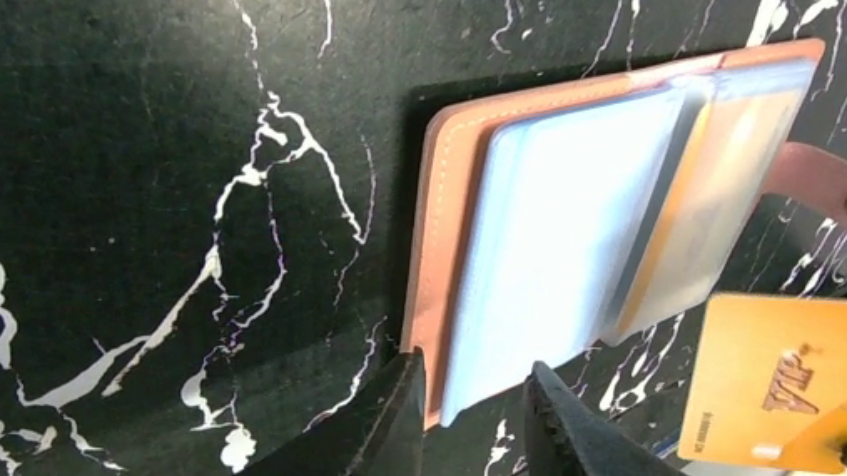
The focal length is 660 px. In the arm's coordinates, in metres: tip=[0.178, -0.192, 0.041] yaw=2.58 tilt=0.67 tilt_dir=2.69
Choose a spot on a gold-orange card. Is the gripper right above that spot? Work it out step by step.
Gold-orange card: pixel (797, 374)
Going straight down, the gripper lands at: (425, 313)
Offset right in the image: about 0.085 m
Offset up in the image: about -0.033 m
Image right, in the arm's axes = (cos(yaw), sin(yaw)) = (cos(2.58), sin(2.58)) = (-0.846, 0.533)
Image up, in the arm's axes = (-sin(yaw), cos(yaw)) = (-0.533, -0.846)
Move = offset right * image right + offset up * image up = 0.085 * (-0.846, 0.533) + (-0.033) * (-0.533, -0.846) = (-0.054, 0.073) m
Goal = tip + move = (0.178, -0.192) + (-0.054, 0.073) = (0.124, -0.119) m
Distance to move = sqrt((-0.054)^2 + 0.073^2) = 0.091 m
Lined up (within 0.02 m)? 0.091 >= 0.02, so no
